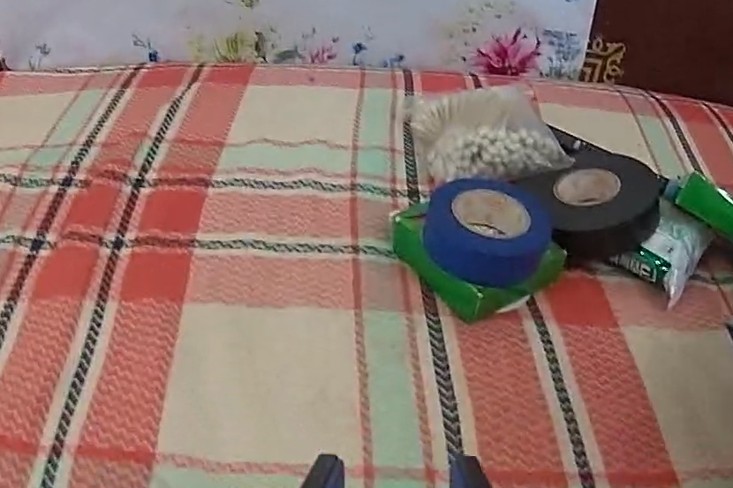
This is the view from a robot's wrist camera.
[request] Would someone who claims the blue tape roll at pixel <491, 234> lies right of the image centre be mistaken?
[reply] no
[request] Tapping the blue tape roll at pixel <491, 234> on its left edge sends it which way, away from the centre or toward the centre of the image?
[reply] away from the centre
